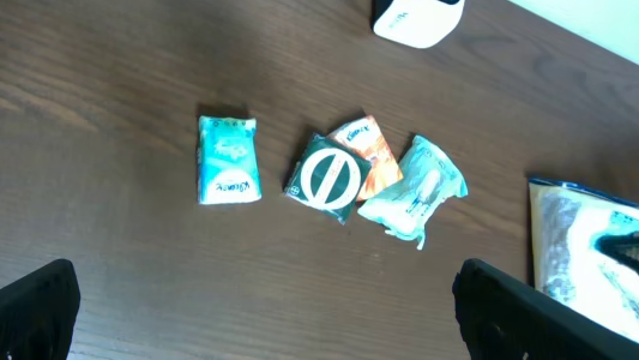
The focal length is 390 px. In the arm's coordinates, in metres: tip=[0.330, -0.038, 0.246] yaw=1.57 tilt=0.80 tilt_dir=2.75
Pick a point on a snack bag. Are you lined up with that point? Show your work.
Snack bag: at (229, 175)
Spot straight below the gripper: (149, 259)
Gap right in the image ≈ 0.057 m
Gap up in the image ≈ 0.069 m
Image right, in the arm's axes = (cos(yaw), sin(yaw)) = (cos(1.57), sin(1.57)) = (0.001, 1.000)
Image up, in the arm's axes = (-sin(yaw), cos(yaw)) = (-1.000, 0.001)
Move = gap right * image right + gap up * image up = 0.057 * (0.001, 1.000) + 0.069 * (-1.000, 0.001) = (-0.069, 0.057) m
Target = tip + move = (0.330, -0.038) + (-0.069, 0.057) = (0.261, 0.019) m
Distance to move = sqrt((-0.069)^2 + 0.057^2) = 0.089 m
Lined up (within 0.02 m)? 0.089 >= 0.02, so no
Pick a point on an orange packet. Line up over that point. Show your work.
Orange packet: at (360, 136)
Spot straight below the gripper: (149, 259)
Gap right in the image ≈ 0.190 m
Gap up in the image ≈ 0.119 m
Image right, in the arm's axes = (cos(yaw), sin(yaw)) = (cos(1.57), sin(1.57)) = (0.001, 1.000)
Image up, in the arm's axes = (-sin(yaw), cos(yaw)) = (-1.000, 0.001)
Move = gap right * image right + gap up * image up = 0.190 * (0.001, 1.000) + 0.119 * (-1.000, 0.001) = (-0.119, 0.190) m
Target = tip + move = (0.330, -0.038) + (-0.119, 0.190) = (0.211, 0.152) m
Distance to move = sqrt((-0.119)^2 + 0.190^2) = 0.224 m
Already lined up (within 0.02 m)? 0.224 >= 0.02, so no
